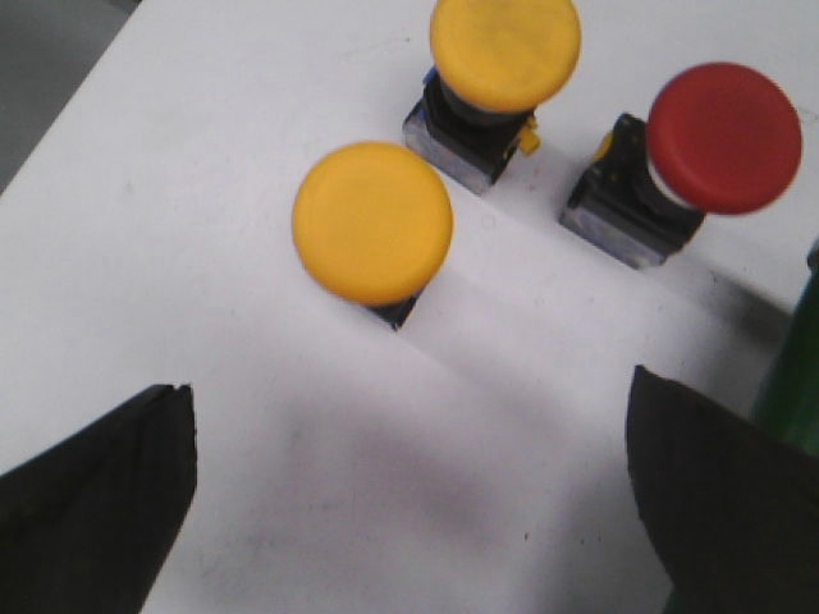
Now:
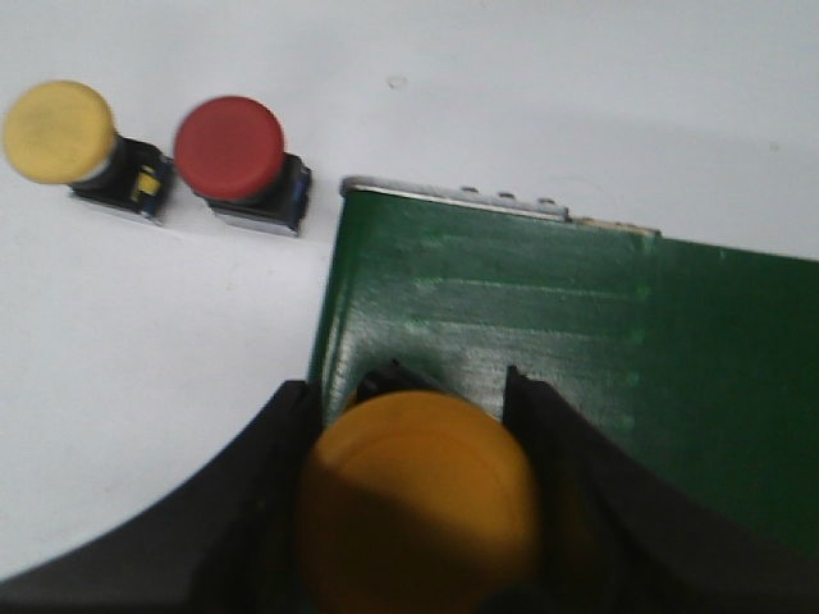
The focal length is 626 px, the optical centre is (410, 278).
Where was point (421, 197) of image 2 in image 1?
out of view
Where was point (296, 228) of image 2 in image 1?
[663, 261]
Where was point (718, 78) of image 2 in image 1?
out of view
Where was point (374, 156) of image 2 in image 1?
hidden
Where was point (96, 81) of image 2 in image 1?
out of view
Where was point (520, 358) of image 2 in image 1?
out of view
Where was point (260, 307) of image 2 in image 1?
[567, 339]
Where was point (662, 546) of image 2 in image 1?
on the gripper
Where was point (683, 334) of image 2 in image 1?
out of view
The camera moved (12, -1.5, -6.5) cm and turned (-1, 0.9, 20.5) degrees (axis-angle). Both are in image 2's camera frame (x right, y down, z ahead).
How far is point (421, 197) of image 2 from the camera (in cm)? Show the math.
Match in image 1: out of view, so can't triangulate
Depth by eye ≈ 21.8 cm
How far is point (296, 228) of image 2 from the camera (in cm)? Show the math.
Match in image 1: (663, 261)
Lens distortion: small
With the camera's turn undone = (663, 261) rotated by (1, -0.9, -20.5) degrees = (629, 165)
Shift in x = 629 - 296 = 333 px
Pixels from centre = 629 - 410 = 219 px
Depth = (focal length · move right - pixels from centre · move ahead) / shift = (626 · 12 - 219 · (-6.5)) / 333 = (7512 - (-1423.5)) / 333 = 8935.5 / 333 = 26.8 cm
